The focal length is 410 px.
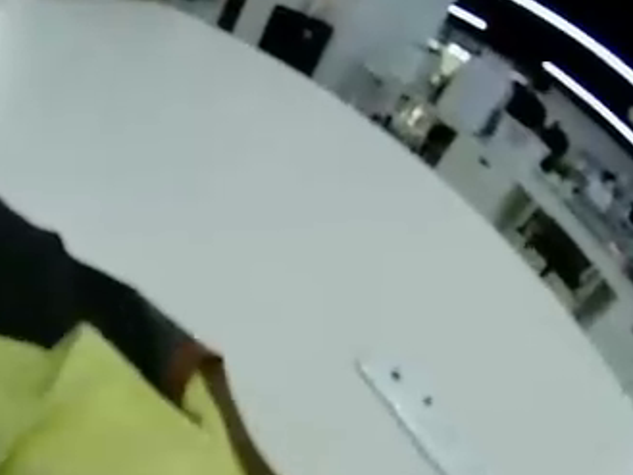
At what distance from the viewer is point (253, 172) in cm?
47.0

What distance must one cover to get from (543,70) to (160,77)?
5163 mm

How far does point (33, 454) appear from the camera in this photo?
4.20 inches

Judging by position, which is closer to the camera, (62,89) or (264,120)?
(62,89)

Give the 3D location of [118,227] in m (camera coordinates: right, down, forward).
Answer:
(-0.154, -0.012, 0.291)

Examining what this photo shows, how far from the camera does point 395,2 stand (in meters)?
2.472

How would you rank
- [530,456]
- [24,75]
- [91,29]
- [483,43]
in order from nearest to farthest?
[530,456] → [24,75] → [91,29] → [483,43]

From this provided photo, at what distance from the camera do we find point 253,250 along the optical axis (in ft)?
1.149

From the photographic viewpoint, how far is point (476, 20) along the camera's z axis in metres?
4.471

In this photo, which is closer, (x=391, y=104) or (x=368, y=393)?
(x=368, y=393)

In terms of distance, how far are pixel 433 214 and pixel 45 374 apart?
2.035 ft

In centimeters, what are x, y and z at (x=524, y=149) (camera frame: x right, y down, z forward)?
(118.6, -53.9, 205.4)

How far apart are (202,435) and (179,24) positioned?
1.296 meters

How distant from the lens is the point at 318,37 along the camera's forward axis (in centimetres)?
236.8

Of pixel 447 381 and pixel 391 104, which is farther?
pixel 391 104

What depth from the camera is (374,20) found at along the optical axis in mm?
2476

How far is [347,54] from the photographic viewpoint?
254.6 cm

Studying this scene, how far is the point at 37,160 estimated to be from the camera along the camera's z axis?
310 millimetres

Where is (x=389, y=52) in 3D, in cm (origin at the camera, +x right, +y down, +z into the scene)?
(54.3, -128.6, 257.7)

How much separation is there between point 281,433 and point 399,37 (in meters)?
3.060

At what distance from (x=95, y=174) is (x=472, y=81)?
2.244 m

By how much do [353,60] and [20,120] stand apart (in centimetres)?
258.3

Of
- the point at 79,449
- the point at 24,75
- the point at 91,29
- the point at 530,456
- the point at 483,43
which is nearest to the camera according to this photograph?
the point at 79,449
